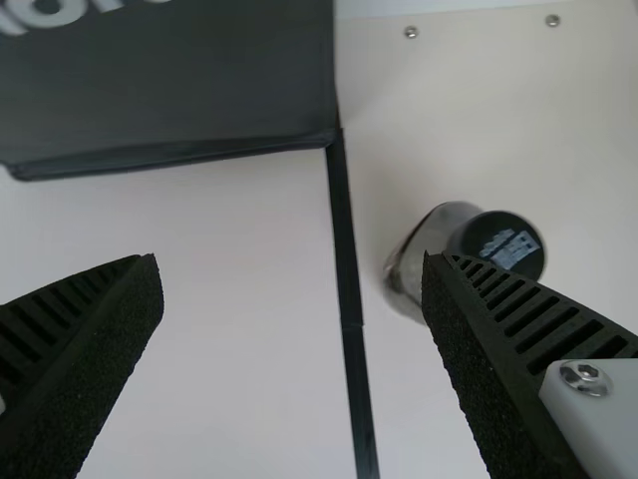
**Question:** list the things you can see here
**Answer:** gripper fingers, a capped container, a dark item with lettering, a black strip, screws

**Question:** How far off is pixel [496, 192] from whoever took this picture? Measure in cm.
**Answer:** 34.9 centimeters.

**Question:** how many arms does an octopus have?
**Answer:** eight arms

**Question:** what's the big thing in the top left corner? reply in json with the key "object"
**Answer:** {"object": "dark grey or black flat-sided item with white lettering"}

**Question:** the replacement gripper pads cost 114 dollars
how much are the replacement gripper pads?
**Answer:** they cost 114 dollars.

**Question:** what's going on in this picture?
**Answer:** a gripper with two black ridged fingers is held over a white surface with a shiny black-topped container on the right and a dark lettered item at the top left.

